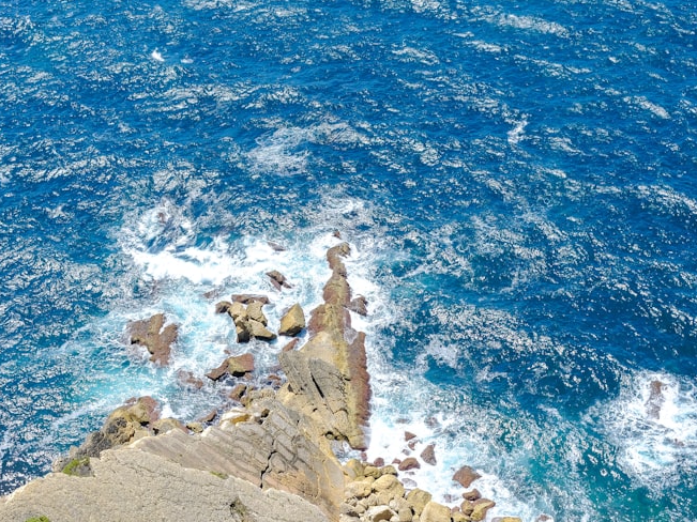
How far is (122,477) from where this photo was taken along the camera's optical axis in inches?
2603

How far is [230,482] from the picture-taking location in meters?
70.1

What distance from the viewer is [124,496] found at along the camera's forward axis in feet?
211

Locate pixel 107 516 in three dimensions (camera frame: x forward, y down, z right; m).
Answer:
(62.66, 18.62, -17.53)

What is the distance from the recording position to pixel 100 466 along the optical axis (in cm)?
6666

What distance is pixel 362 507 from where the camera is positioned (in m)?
79.5

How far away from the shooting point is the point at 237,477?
7447 cm

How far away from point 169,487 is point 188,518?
10.4ft

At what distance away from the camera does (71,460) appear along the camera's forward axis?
244ft

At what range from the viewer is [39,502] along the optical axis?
62.2 m

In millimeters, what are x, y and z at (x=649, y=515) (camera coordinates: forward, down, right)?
(80060, 23039, 27113)

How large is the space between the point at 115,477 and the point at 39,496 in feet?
19.1

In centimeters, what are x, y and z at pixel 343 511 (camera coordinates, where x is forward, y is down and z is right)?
(7893, 2278, -52)

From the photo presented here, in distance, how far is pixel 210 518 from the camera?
65.1 m

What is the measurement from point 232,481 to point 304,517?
21.2 feet
